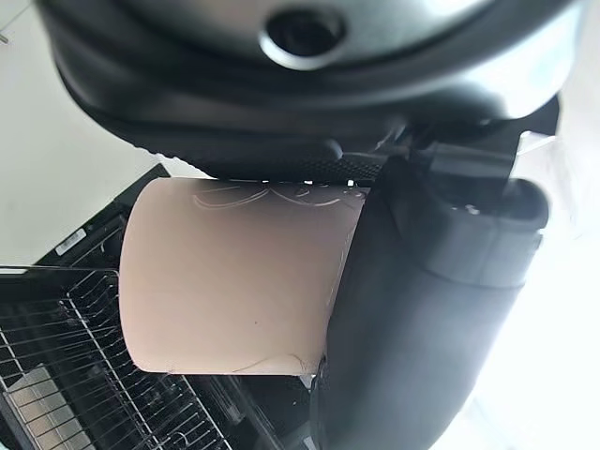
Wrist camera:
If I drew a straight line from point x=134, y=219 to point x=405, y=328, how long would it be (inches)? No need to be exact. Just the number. 3
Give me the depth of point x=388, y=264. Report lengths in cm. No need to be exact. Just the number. 6
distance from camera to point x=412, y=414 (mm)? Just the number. 73
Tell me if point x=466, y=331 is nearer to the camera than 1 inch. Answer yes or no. No.
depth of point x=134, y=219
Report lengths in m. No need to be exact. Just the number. 0.09
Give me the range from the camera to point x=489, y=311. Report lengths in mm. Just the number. 60
